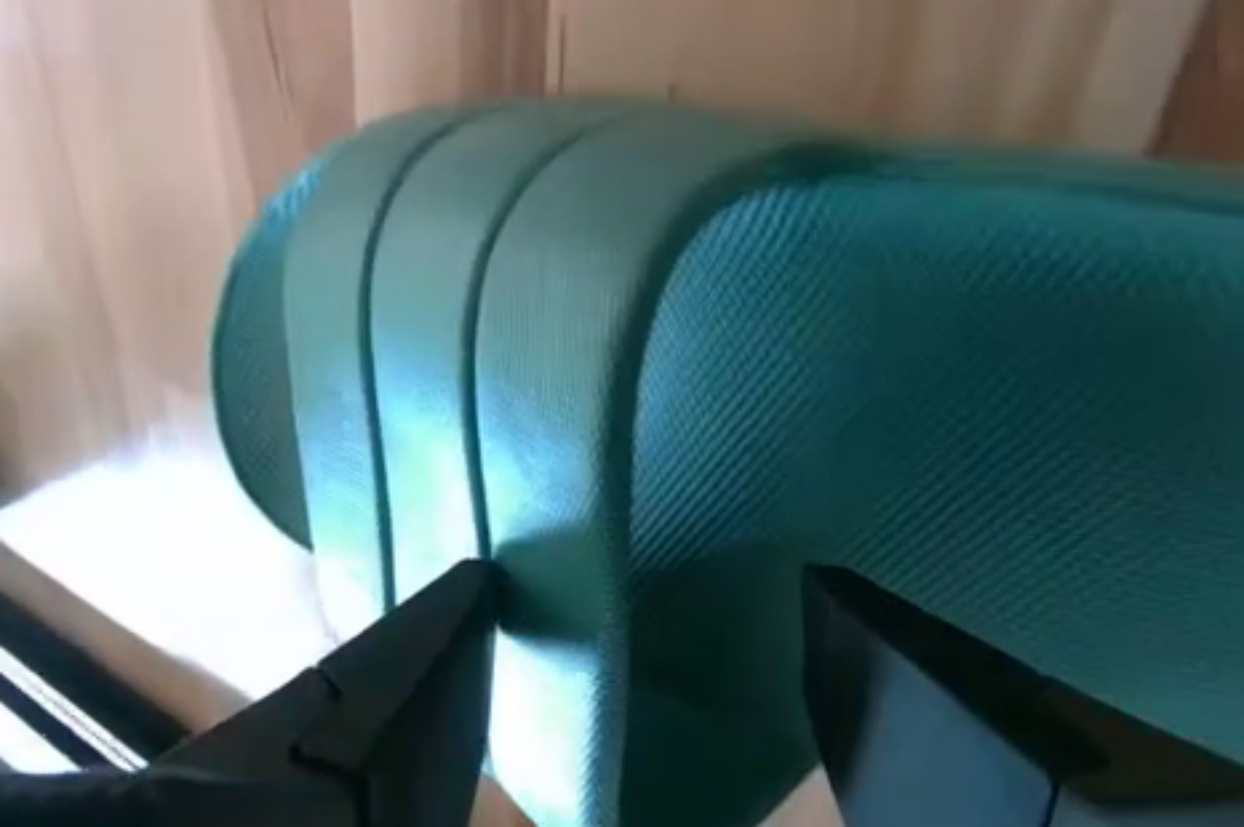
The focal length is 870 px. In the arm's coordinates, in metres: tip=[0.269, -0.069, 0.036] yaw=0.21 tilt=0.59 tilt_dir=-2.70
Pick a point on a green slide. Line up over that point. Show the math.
Green slide: pixel (780, 350)
Going straight down, the gripper lands at: (663, 607)
Gap right in the image: about 0.002 m
Gap up in the image: about 0.026 m
Image right, in the arm's axes = (cos(yaw), sin(yaw)) = (cos(0.21), sin(0.21)) = (0.978, 0.208)
Image up, in the arm's axes = (-sin(yaw), cos(yaw)) = (-0.208, 0.978)
Move = gap right * image right + gap up * image up = 0.002 * (0.978, 0.208) + 0.026 * (-0.208, 0.978) = (-0.003, 0.026) m
Goal = tip + move = (0.269, -0.069) + (-0.003, 0.026) = (0.266, -0.043) m
Distance to move = sqrt((-0.003)^2 + 0.026^2) = 0.026 m
Already lined up (within 0.02 m)? 0.026 >= 0.02, so no
